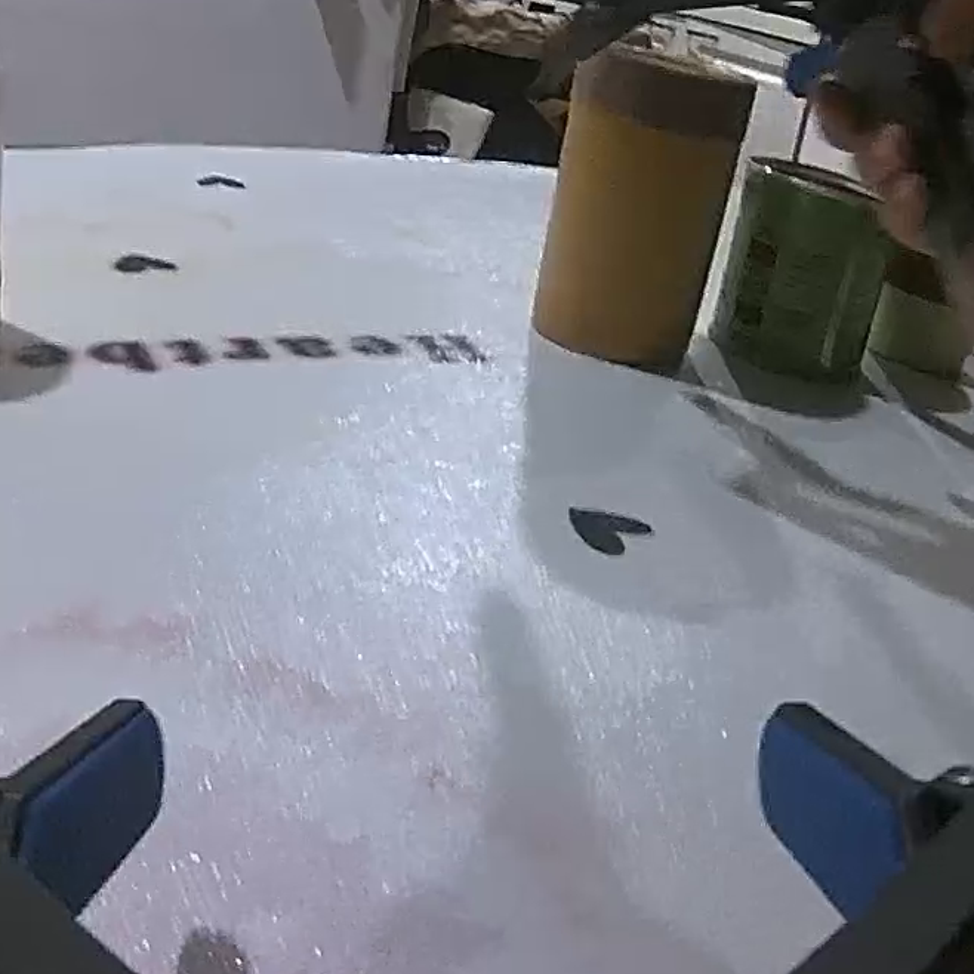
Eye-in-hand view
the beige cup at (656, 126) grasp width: 2.7 inches
